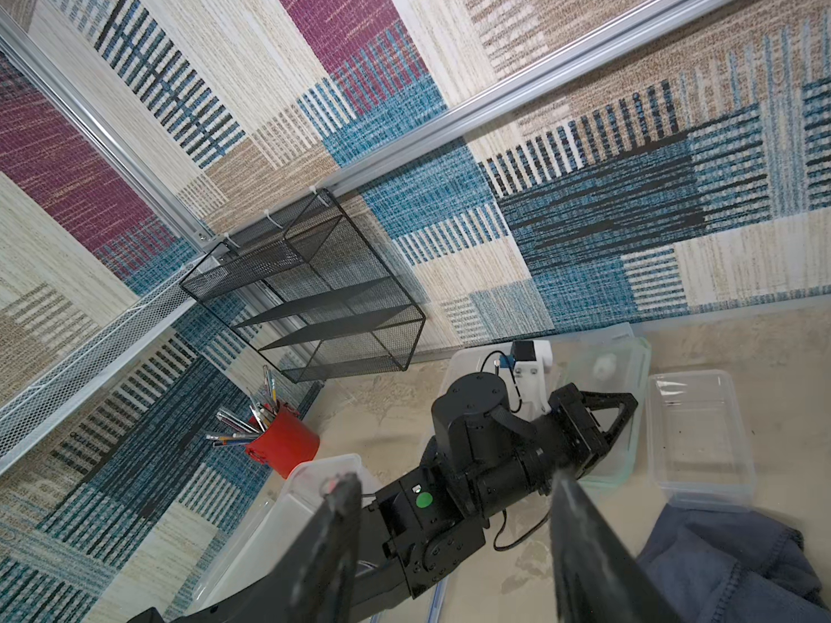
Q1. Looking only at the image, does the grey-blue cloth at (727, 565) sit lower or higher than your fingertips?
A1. Lower

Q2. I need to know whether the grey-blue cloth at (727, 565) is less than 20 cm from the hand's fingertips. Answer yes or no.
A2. No

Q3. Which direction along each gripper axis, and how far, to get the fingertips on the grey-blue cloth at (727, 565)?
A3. Right: 22.2 cm; down: 24.7 cm; forward: 12.3 cm

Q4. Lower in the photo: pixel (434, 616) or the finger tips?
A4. Pixel (434, 616)

